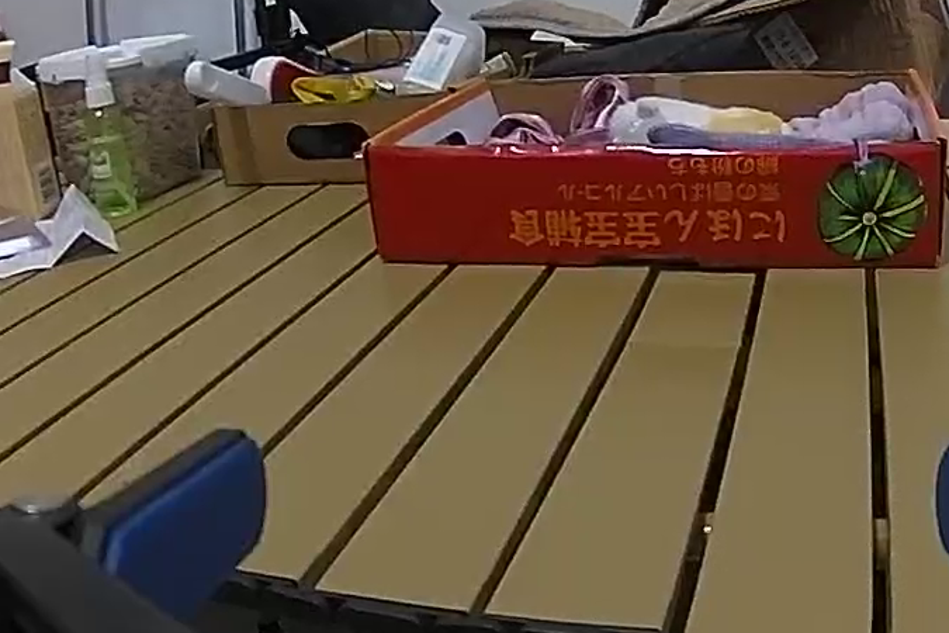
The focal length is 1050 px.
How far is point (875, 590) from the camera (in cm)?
29.2
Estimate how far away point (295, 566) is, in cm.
31.7
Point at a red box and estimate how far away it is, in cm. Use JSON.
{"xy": [457, 204], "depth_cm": 58.2}
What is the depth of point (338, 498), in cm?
35.7
